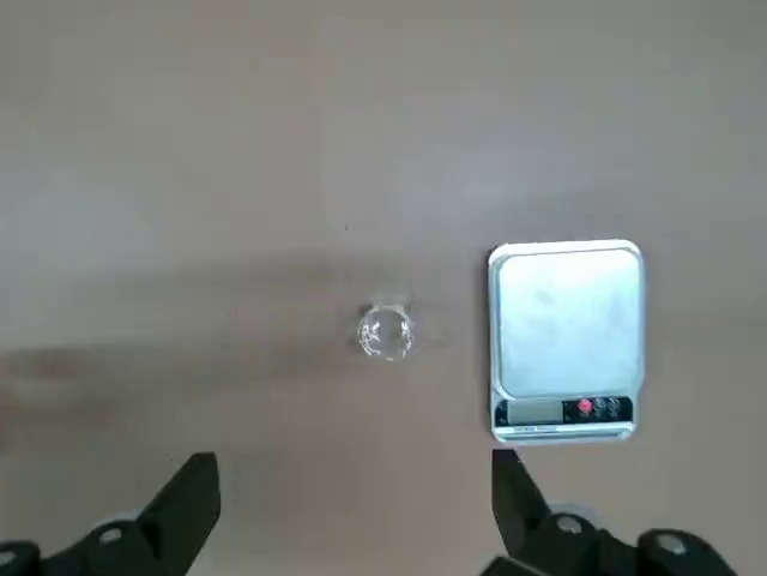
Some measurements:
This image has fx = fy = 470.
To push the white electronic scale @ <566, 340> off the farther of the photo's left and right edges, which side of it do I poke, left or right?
Right.

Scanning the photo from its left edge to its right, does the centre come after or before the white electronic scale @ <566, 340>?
Before.

